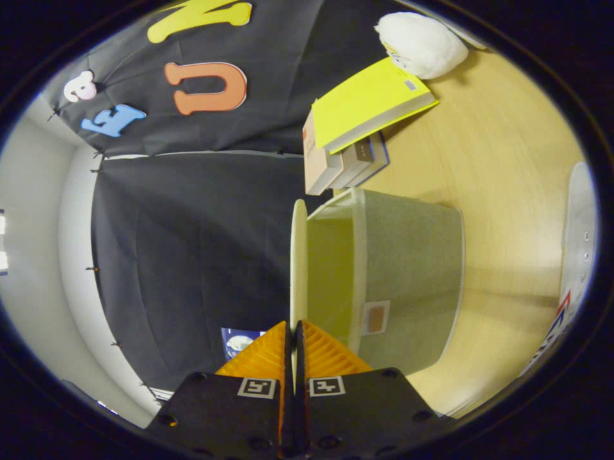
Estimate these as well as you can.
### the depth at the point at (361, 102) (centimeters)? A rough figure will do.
It's roughly 30 cm from the lens.

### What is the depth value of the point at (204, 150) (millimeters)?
That's 835 mm.

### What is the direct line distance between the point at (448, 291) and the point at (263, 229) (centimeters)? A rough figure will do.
Close to 80 cm.

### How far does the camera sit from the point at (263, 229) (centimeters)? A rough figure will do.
It's 91 cm away.

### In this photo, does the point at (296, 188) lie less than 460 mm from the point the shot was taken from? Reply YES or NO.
NO

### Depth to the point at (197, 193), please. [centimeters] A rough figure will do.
The depth is 84 cm.

